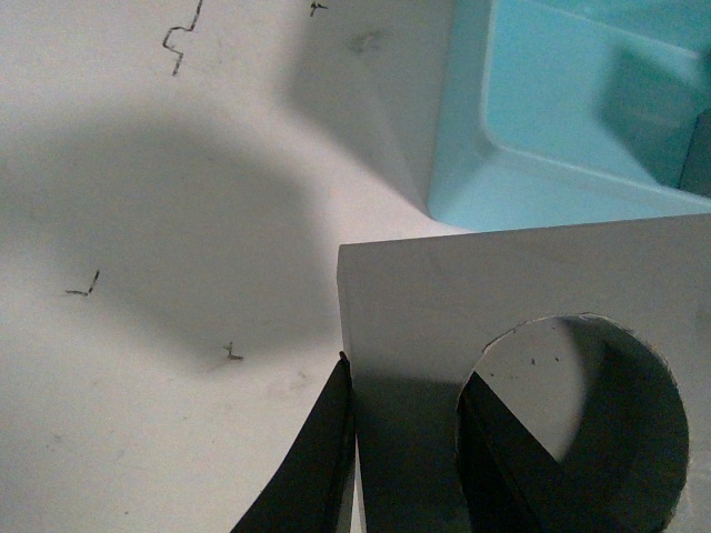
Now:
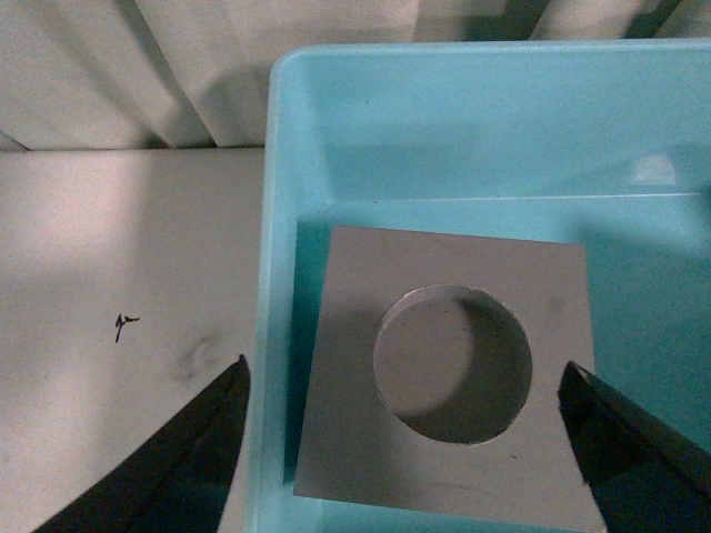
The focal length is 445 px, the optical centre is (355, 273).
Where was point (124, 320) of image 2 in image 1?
[317, 5]
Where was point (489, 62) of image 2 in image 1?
out of view
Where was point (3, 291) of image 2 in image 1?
out of view
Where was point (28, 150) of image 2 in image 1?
out of view
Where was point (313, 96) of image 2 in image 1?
out of view
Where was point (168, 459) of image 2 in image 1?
on the gripper
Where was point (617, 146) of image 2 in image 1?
out of view
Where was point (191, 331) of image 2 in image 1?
[363, 26]
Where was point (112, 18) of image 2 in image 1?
out of view
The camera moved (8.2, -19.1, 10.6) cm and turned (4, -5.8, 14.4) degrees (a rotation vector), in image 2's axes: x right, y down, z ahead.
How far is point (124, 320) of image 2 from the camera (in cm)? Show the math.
Same point in image 1: (317, 5)
Lens distortion: small
Without the rotation = (317, 5) rotated by (-4, 5.8, -14.4) degrees = (304, 59)
Parallax in y = 59 - 320 = -261 px
Pixels from centre = 59 - 273 = -214 px
Depth = (focal length * move down - pixels from centre * move ahead) / parallax = (445 * (-19.1) - (-214) * 10.6) / (-261) = (-8499.5 - (-2268.4)) / (-261) = -6231.1 / (-261) = 23.9 cm
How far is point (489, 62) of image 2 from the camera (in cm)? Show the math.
Same point in image 1: out of view, so can't triangulate
Depth: about 17.2 cm
